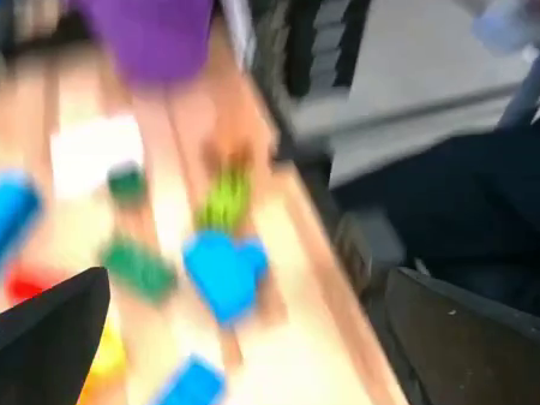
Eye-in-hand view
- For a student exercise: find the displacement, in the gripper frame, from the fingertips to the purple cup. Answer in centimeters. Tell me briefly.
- Looks like 7.7 cm left, 10.0 cm up and 33.2 cm forward.
